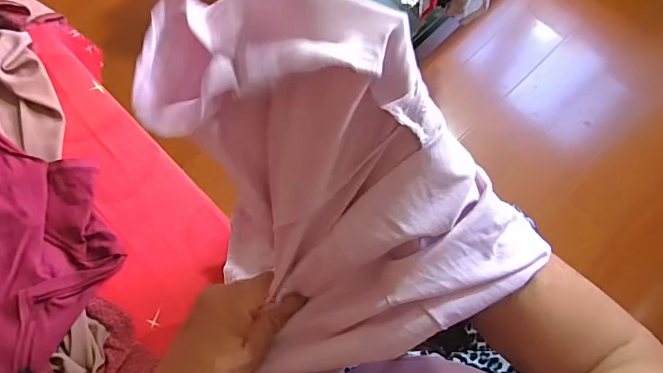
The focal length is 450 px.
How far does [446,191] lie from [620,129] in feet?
4.385

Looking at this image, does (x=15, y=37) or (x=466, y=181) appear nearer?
(x=466, y=181)

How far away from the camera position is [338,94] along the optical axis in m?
0.260

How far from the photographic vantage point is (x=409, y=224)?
280 mm

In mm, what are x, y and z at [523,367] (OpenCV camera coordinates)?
(146, 138, 340)

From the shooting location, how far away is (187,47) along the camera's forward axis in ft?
0.933

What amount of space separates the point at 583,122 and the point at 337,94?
138.4 cm

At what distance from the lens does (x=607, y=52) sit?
4.982 ft

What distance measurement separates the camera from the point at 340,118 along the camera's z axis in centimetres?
26.3

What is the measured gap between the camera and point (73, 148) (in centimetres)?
68.9

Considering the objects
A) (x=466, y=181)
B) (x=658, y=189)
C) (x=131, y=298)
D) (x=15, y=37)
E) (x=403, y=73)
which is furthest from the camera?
(x=658, y=189)

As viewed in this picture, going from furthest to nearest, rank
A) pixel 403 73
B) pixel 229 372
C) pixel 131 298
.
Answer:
1. pixel 131 298
2. pixel 229 372
3. pixel 403 73

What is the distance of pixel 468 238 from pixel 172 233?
0.488 metres

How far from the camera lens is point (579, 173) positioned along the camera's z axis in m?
1.414

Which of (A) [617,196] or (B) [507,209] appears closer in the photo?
(B) [507,209]

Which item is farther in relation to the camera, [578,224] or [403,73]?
[578,224]

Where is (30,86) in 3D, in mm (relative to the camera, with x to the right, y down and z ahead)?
(-474, -157, 708)

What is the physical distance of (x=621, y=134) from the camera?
4.416 ft

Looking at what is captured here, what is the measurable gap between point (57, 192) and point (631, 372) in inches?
27.59

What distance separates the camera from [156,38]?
0.255 metres

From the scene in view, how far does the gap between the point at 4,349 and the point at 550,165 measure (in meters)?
1.484

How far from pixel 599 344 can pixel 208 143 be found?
0.964 feet

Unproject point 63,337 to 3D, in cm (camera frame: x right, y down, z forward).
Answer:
(-35.7, 20.2, 59.3)
